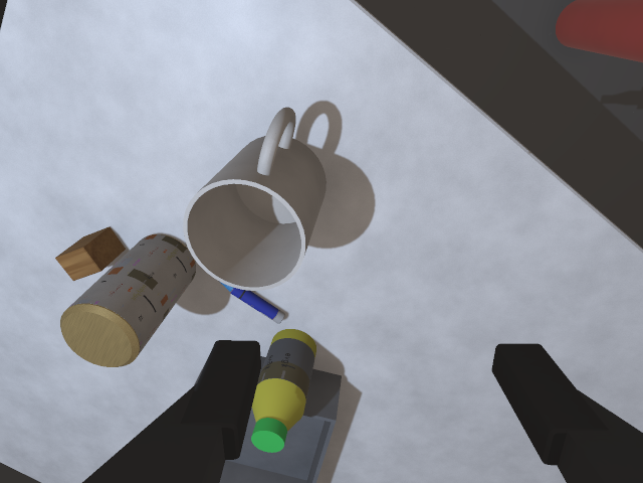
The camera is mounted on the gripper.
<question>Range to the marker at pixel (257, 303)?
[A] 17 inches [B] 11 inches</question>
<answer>A</answer>
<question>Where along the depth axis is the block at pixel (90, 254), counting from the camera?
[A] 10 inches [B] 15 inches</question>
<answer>B</answer>
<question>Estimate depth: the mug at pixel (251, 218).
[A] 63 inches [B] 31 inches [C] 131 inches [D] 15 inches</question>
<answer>D</answer>
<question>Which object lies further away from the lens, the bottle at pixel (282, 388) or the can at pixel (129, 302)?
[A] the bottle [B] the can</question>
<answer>A</answer>
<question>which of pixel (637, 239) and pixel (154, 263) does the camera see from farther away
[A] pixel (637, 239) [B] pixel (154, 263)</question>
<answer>A</answer>
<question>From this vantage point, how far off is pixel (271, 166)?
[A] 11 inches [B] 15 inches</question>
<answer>A</answer>
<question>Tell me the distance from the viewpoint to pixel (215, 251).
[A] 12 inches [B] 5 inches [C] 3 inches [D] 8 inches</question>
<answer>A</answer>
